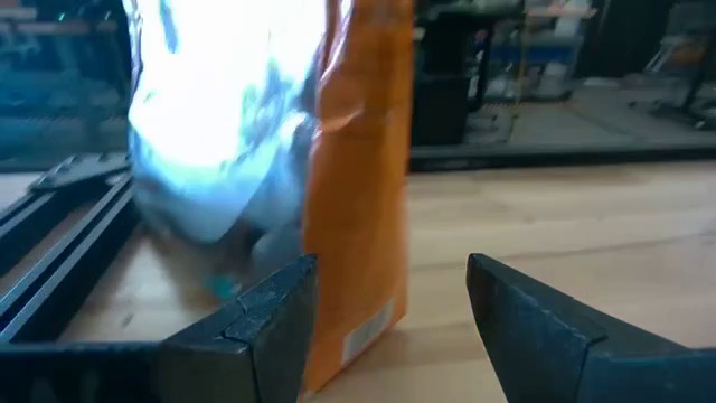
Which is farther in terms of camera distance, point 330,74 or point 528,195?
point 528,195

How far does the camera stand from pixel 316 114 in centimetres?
11.1

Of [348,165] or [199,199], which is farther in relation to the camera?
[199,199]

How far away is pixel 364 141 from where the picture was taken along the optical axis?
118 mm

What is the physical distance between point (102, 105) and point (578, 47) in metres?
4.889

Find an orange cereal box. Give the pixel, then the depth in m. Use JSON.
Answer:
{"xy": [358, 168], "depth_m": 0.120}

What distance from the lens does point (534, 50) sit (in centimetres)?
404.7

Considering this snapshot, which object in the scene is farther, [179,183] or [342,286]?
[179,183]

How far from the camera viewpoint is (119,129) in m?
2.864

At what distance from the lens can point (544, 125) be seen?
3290 millimetres

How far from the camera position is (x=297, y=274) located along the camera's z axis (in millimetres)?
88

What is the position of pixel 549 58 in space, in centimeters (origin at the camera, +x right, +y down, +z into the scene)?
(218.0, -168.8, 415.7)

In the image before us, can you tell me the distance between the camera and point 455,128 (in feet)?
8.540

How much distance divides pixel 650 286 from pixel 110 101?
12.134 feet

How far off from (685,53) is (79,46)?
215.09 inches

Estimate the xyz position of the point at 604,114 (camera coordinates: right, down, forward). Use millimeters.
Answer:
(2492, -922, 3677)

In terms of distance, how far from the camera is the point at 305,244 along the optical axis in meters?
0.121

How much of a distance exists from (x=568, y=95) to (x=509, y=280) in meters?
4.924
